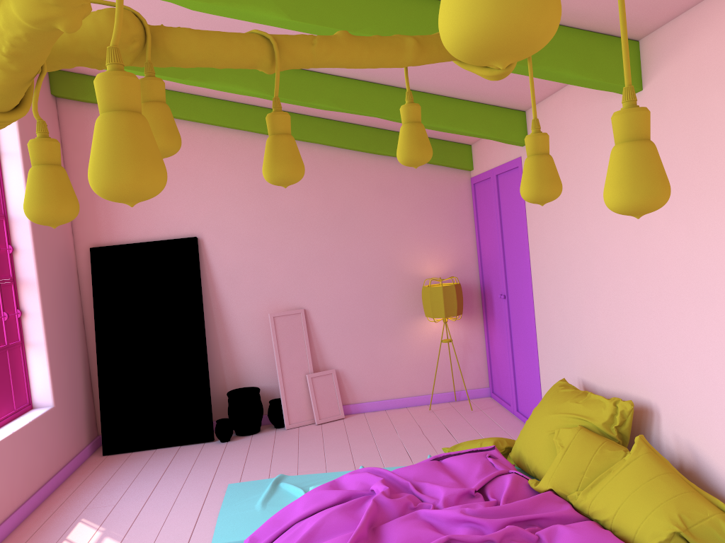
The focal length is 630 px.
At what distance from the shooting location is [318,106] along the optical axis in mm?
5254

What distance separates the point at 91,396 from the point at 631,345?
560 cm

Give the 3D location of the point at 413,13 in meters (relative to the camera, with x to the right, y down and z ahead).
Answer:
(0.28, -1.46, 3.44)

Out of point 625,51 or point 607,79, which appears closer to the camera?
point 625,51

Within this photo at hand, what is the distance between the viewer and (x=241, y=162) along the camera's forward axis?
7.01 meters

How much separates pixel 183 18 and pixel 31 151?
360 cm

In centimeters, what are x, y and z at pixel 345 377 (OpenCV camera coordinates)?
(-20, 114, 723)

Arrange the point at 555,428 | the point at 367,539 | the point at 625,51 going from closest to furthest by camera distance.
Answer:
the point at 625,51 → the point at 367,539 → the point at 555,428

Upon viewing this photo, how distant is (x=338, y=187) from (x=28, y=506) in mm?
4293

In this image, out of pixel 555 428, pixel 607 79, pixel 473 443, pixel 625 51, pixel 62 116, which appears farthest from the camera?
pixel 62 116

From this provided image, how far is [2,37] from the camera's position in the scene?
105 centimetres

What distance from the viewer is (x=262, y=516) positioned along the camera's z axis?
15.3ft

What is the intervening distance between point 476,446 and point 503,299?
2.04 meters

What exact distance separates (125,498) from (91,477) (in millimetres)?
847

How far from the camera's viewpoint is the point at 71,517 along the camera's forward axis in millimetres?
4999

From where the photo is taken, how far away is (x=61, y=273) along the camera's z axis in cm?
642

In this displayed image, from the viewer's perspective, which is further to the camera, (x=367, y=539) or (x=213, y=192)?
(x=213, y=192)

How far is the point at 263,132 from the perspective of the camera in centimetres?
690

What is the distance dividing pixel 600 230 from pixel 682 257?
0.92m

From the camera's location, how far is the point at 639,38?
3538 mm

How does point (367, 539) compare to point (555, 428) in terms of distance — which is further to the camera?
point (555, 428)

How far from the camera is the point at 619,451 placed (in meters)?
3.63

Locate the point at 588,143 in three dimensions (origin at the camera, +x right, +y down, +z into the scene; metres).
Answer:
(1.55, -0.93, 4.30)
